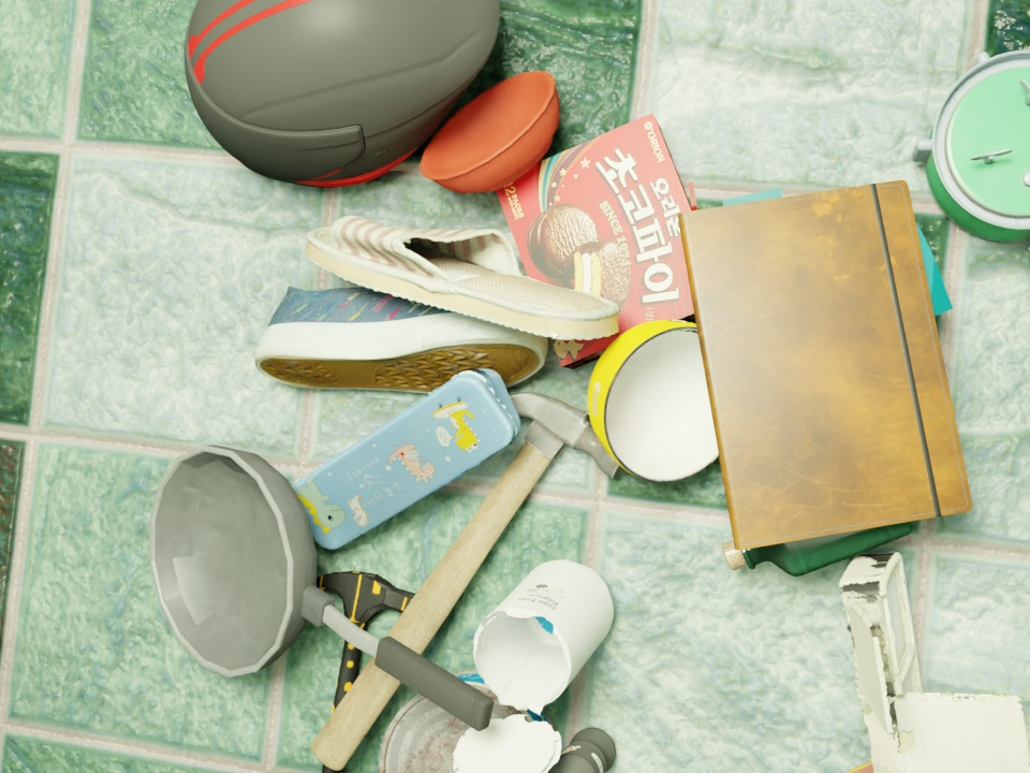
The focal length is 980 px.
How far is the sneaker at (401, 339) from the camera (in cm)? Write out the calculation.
Edge pixels: (261, 335), (548, 346)
Real span across the view ≈ 22.4 cm
Span in pixels = √((548 - 261)² + (346 - 335)²) = 287 px
Distance from the camera = focal length · real span / span in pixels = 980 · 22.4 / 287 = 76.5 cm
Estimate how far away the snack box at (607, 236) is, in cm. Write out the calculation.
Edge pixels: (605, 132), (688, 318)
Real span across the view ≈ 15.6 cm
Span in pixels = √((688 - 605)² + (318 - 132)²) = 204 px
Distance from the camera = focal length · real span / span in pixels = 980 · 15.6 / 204 = 74.9 cm
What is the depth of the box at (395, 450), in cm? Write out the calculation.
Edge pixels: (310, 526), (509, 395)
Real span across the view ≈ 18.0 cm
Span in pixels = √((509 - 310)² + (526 - 395)²) = 238 px
Distance from the camera = focal length · real span / span in pixels = 980 · 18.0 / 238 = 74.1 cm
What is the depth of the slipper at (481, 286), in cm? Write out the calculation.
Edge pixels: (309, 232), (618, 318)
Real span across the view ≈ 23.1 cm
Span in pixels = √((618 - 309)² + (318 - 232)²) = 321 px
Distance from the camera = focal length · real span / span in pixels = 980 · 23.1 / 321 = 70.5 cm
